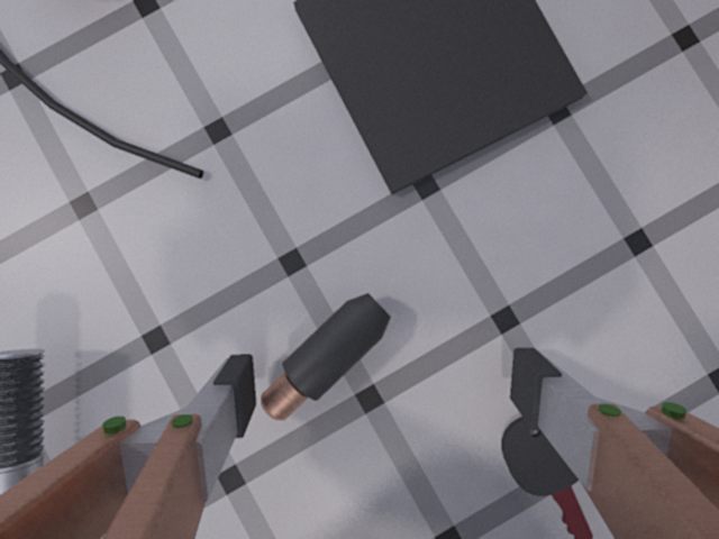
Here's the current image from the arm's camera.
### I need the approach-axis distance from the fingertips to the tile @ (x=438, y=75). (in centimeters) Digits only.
3.6

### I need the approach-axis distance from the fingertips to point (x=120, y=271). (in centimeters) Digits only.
2.4

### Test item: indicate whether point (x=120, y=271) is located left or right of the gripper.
left

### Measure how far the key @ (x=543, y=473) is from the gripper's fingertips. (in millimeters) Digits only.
65

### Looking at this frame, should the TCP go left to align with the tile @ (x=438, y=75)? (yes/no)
No

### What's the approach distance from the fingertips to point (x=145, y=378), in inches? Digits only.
0.5

